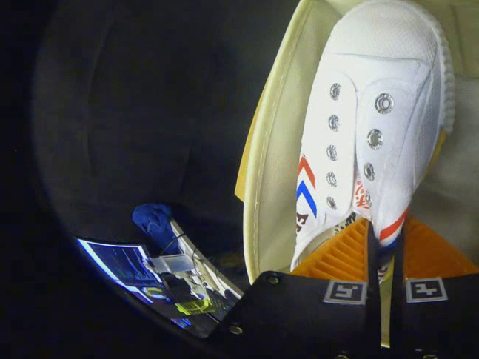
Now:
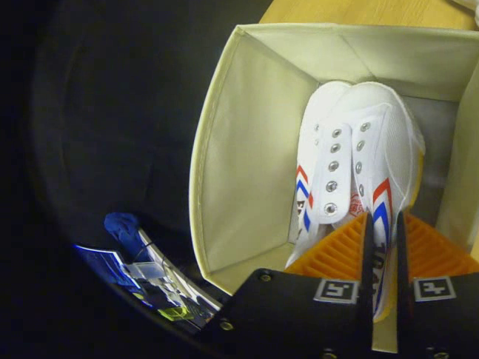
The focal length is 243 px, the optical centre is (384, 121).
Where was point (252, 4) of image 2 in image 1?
out of view
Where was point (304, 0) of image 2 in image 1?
out of view
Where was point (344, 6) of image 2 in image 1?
out of view
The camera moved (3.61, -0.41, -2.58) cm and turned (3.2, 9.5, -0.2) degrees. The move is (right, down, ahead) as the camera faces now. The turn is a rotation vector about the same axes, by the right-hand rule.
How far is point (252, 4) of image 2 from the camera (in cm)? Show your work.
Match in image 1: out of view, so can't triangulate
Depth ≈ 65.9 cm
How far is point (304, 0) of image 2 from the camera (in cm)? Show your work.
Match in image 1: out of view, so can't triangulate
Depth ≈ 37.8 cm
